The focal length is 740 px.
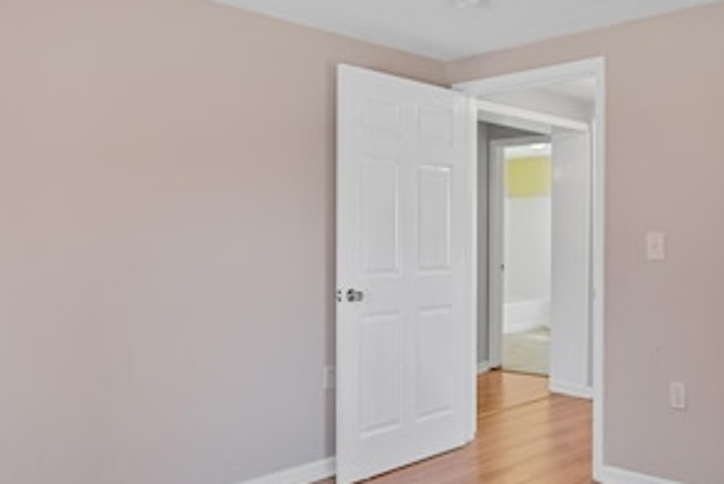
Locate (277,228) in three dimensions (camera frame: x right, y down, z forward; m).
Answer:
(-0.37, -0.06, 3.67)

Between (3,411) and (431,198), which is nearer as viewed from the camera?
(3,411)

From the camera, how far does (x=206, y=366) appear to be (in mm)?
3427

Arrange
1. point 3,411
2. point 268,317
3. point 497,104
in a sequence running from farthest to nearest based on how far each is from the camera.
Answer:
1. point 497,104
2. point 268,317
3. point 3,411

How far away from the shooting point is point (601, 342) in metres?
3.51

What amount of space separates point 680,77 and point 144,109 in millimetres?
2316

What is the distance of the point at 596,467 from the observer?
11.5ft

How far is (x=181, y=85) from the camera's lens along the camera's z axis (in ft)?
11.0

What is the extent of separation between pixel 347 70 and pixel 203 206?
96 centimetres

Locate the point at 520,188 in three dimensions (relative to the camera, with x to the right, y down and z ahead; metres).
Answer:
(2.22, -0.73, 10.08)

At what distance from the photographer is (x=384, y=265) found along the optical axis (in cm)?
385

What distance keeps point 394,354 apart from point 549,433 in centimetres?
127

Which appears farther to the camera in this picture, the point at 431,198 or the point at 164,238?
the point at 431,198

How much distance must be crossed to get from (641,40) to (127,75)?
2.24 m

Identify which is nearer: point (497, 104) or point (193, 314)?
point (193, 314)

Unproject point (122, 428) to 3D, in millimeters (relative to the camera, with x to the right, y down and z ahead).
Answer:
(-935, 757, 3197)

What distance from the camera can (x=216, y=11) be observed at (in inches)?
136

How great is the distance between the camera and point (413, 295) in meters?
3.97

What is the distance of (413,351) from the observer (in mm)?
3969

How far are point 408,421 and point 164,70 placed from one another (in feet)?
6.80

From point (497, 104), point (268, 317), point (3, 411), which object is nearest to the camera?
point (3, 411)

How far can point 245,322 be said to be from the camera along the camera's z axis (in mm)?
3559

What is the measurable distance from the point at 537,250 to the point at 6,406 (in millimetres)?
7956
